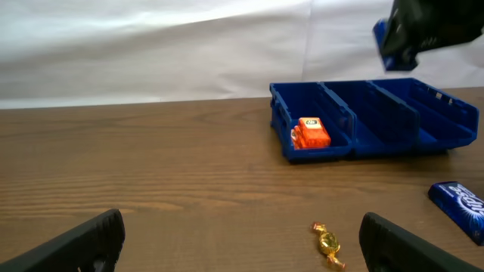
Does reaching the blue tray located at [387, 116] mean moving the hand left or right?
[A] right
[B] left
A
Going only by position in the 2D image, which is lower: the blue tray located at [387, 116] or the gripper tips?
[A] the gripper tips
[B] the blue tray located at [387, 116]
A
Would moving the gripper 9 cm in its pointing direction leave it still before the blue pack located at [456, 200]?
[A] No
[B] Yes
B
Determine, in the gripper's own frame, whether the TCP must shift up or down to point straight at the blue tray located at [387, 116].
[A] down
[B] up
A
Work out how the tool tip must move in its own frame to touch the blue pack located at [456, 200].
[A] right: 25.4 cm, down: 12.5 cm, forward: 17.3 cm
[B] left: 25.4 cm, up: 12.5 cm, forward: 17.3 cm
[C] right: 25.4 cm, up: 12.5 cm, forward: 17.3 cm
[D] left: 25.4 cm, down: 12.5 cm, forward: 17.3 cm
A
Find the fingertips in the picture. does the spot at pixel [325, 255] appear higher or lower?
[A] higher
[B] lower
B
